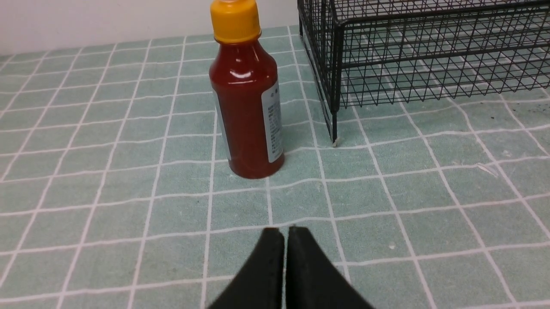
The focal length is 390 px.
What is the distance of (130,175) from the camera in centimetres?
34.0

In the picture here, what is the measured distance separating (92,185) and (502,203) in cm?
33.2

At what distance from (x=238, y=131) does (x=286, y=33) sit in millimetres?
299

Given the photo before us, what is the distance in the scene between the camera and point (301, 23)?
519mm

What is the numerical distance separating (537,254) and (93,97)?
17.52 inches

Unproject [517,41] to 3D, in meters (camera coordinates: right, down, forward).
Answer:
(0.296, -0.145, 0.480)

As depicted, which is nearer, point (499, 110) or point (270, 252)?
point (270, 252)

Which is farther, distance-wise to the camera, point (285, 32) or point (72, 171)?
point (285, 32)

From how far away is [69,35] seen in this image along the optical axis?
533 millimetres

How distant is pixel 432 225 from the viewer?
285 mm

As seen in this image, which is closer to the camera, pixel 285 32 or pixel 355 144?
pixel 355 144

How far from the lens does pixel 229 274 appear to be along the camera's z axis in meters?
0.26

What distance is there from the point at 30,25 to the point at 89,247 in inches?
15.32

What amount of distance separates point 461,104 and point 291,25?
273mm

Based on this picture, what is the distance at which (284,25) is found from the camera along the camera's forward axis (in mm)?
564

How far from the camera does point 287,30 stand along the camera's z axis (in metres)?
0.55

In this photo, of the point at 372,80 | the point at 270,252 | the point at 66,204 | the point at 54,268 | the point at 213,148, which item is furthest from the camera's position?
the point at 372,80

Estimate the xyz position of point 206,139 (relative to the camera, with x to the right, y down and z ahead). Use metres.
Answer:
(-0.069, -0.019, 0.375)

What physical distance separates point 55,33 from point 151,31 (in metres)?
0.13

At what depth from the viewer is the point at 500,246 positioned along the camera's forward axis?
0.27m

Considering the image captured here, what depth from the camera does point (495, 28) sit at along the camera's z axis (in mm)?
516

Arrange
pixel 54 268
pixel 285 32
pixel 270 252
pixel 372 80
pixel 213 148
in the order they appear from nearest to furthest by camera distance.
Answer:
pixel 270 252 < pixel 54 268 < pixel 213 148 < pixel 372 80 < pixel 285 32

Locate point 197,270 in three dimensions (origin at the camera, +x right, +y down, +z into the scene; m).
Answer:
(-0.054, 0.076, 0.265)
